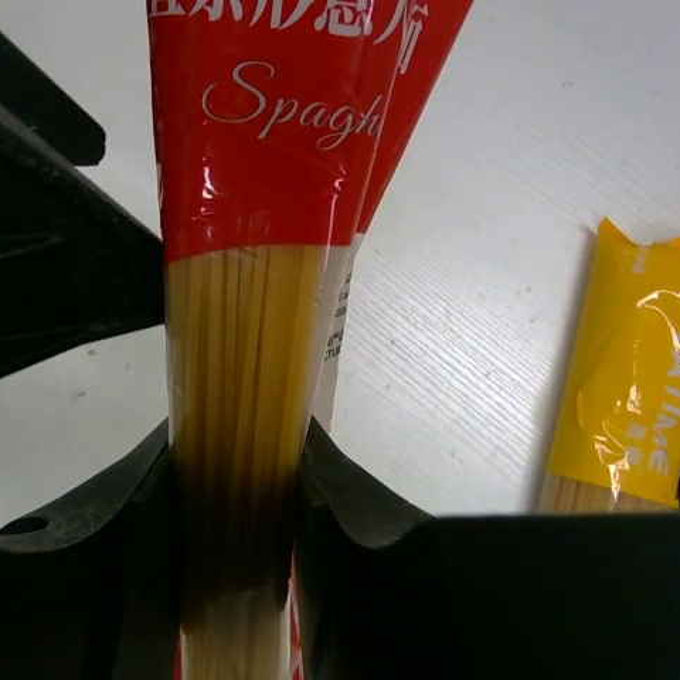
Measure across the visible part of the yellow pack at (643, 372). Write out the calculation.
Physical size ≈ 14.5 cm
Edge pixels: (617, 495), (671, 241)
Size in pixels = √((671 − 617)² + (495 − 241)²) = 260 px
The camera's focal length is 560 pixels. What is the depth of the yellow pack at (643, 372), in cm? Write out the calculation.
Distance from the camera = focal length × physical size / size in pixels = 560 × 14.5 / 260 = 31.2 cm
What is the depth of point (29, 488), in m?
0.338
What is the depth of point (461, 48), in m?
0.362
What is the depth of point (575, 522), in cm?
3.4
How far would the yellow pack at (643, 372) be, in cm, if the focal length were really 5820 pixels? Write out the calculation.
Distance from the camera = focal length × physical size / size in pixels = 5820 × 14.5 / 260 = 324.6 cm
